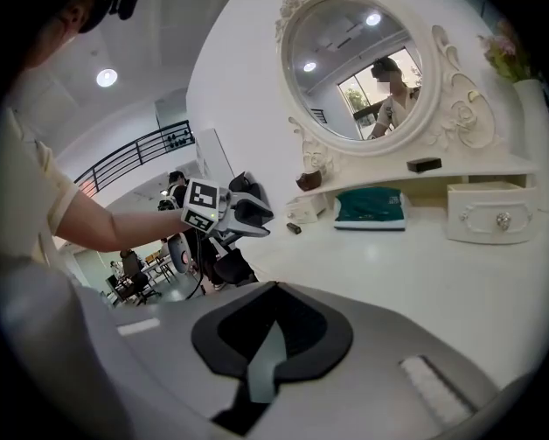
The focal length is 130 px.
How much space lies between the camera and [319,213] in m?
0.461

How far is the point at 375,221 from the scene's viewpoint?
0.229 meters

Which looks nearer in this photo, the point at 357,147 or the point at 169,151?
the point at 357,147

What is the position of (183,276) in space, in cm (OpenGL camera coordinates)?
(-207.4, -129.3, -253.1)

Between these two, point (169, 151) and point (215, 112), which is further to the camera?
point (169, 151)

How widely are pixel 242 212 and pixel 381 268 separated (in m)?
0.302

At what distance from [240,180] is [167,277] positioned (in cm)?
337.2

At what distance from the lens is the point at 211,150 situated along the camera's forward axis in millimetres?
1440

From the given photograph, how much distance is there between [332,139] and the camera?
40.0 cm

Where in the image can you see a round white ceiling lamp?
[107, 78]

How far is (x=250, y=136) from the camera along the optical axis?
33.16 inches

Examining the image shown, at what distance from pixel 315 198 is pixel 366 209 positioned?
19.4 cm

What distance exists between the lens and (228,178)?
1.555 metres

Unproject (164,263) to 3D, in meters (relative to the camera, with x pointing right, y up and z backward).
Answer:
(-2.708, -1.084, -2.642)

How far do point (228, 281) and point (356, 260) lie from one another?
0.990 m

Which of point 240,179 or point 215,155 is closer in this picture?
point 240,179

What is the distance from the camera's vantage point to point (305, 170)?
22.47 inches

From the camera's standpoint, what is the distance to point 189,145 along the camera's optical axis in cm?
291.5
